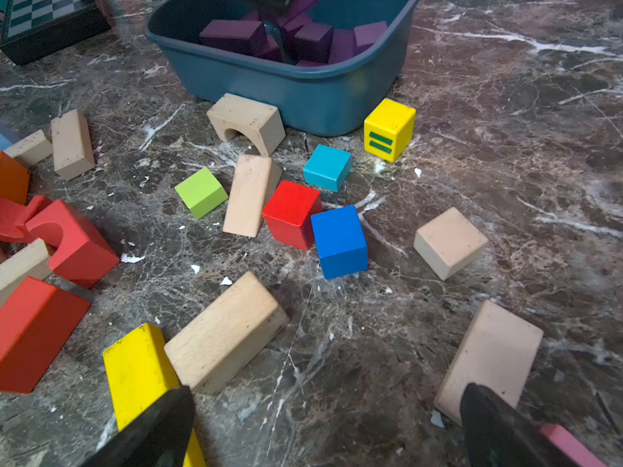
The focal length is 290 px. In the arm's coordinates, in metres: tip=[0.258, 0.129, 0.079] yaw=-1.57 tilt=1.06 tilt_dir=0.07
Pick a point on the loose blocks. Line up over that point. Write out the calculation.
Loose blocks: at (228, 332)
Spot straight below the gripper: (339, 421)
Gap right in the picture ≈ -0.057 m
Gap up in the picture ≈ 0.036 m
Picture right, in the arm's axes = (cos(yaw), sin(yaw)) = (cos(-1.57), sin(-1.57)) = (0.001, -1.000)
Picture up, in the arm's axes = (-sin(yaw), cos(yaw)) = (1.000, 0.001)
Move = gap right × picture right + gap up × picture up = -0.057 × (0.001, -1.000) + 0.036 × (1.000, 0.001) = (0.036, 0.057) m
Goal = tip + move = (0.258, 0.129) + (0.036, 0.057) = (0.294, 0.186) m
Length of the move = √(0.036² + 0.057²) = 0.067 m
Lined up already (within 0.02 m)? 0.067 ≥ 0.02, so no
